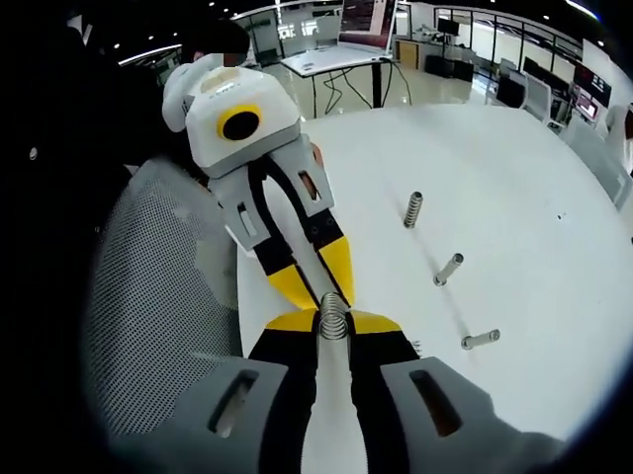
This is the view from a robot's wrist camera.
Question: Tell me how far into the scene the surface at <300, 294> sits, measured from the camera.
[a] 26.8 cm
[b] 111.1 cm
[c] 13.2 cm
[d] 54.6 cm
Answer: c

Question: Along the viewing direction, how far away is the surface at <451, 330>?
[a] 37.3 cm
[b] 18.2 cm
Answer: b

Question: How much farther off is the surface at <380, 145> than the surface at <444, 167>?
[a] 6.2 cm
[b] 25.1 cm
[c] 12.5 cm
Answer: a

Question: From the camera, how far is the surface at <261, 269>?
[a] 78.6 cm
[b] 26.4 cm
[c] 45.6 cm
Answer: b

Question: Judging from the image, how far is the surface at <261, 269> from the surface at <212, 134>?
[a] 20.3 cm
[b] 31.3 cm
[c] 13.1 cm
Answer: a

Question: Which object, the surface at <212, 134> or the surface at <205, 275>, has more distance to the camera?
[a] the surface at <212, 134>
[b] the surface at <205, 275>
Answer: b

